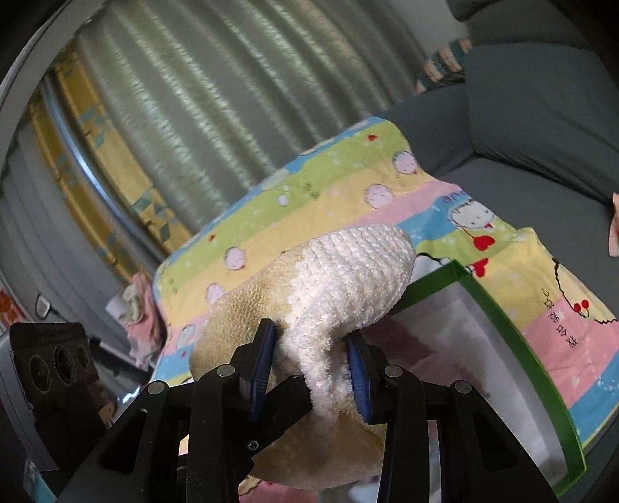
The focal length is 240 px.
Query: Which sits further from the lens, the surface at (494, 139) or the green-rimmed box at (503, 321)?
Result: the surface at (494, 139)
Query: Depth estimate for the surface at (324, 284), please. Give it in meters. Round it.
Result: 0.11 meters
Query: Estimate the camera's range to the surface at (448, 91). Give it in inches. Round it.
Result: 22 inches
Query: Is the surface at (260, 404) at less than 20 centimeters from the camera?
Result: yes
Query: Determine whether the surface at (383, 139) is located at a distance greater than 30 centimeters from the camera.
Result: yes
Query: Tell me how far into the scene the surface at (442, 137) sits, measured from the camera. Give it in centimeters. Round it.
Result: 56 centimeters
